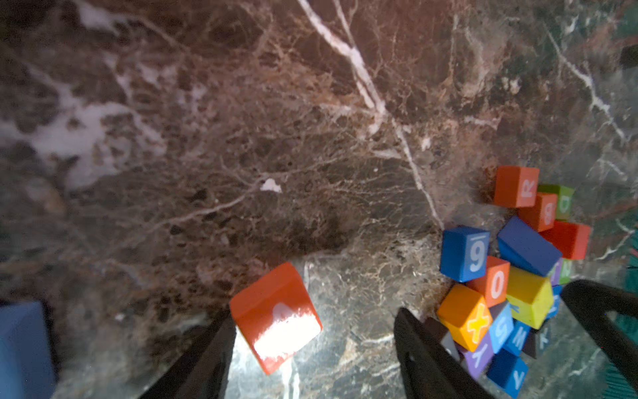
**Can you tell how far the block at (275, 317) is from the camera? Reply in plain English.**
Looks like 8.8 cm.

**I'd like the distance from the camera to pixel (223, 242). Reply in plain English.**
Estimated at 9.3 cm.

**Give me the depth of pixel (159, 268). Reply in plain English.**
Looks like 8.4 cm.

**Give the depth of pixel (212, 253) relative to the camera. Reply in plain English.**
Approximately 9.2 cm.

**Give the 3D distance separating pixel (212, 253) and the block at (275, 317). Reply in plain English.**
I'd say 3.5 cm.

